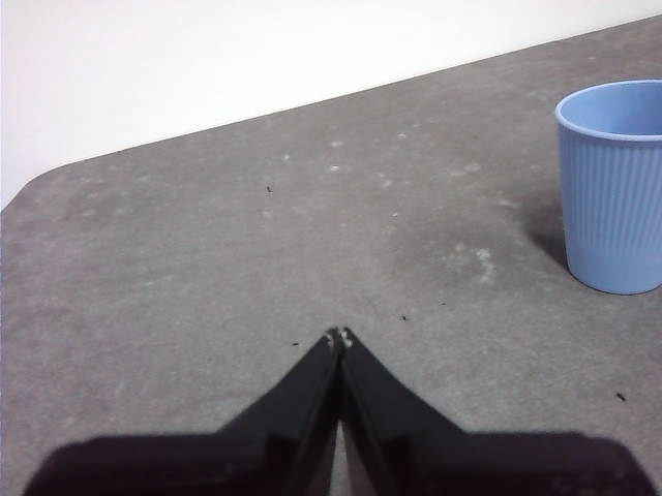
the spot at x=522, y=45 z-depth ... 787 mm
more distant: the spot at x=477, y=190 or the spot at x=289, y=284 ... the spot at x=477, y=190
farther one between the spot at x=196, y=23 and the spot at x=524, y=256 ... the spot at x=196, y=23
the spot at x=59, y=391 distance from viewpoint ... 307 mm
